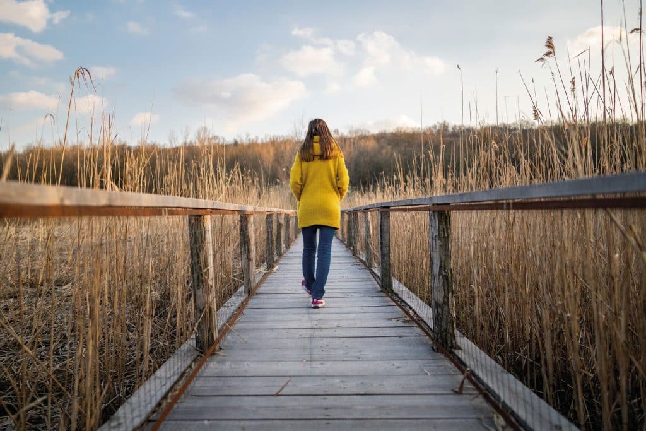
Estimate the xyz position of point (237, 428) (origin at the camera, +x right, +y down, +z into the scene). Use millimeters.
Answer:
(-290, 724, 1211)

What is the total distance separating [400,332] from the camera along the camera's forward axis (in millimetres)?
2123

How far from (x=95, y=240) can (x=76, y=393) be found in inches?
28.4

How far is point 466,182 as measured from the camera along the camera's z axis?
10.8 ft

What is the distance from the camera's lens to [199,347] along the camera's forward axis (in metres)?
1.77

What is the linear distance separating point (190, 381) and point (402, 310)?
4.93 ft

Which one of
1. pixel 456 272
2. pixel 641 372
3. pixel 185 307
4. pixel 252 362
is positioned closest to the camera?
pixel 641 372

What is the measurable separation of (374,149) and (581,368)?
18.8 m

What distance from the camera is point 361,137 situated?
23.4 meters

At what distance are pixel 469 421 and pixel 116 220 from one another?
1.72 metres

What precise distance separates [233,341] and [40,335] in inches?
53.1

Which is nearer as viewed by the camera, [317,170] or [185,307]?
[185,307]

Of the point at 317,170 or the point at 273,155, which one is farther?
the point at 273,155

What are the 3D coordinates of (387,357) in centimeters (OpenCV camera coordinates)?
(32, 71, 179)

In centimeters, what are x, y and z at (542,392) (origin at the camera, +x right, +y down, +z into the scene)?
(102, 82, 165)

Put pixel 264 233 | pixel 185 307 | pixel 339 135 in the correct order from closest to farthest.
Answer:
pixel 185 307, pixel 264 233, pixel 339 135

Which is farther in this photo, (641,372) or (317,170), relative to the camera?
(317,170)

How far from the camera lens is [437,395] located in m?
1.40

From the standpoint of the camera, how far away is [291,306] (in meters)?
2.83

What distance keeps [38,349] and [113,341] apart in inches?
41.2

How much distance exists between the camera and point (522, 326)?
181 cm

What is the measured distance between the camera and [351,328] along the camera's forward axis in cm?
226

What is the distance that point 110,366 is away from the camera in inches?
61.2
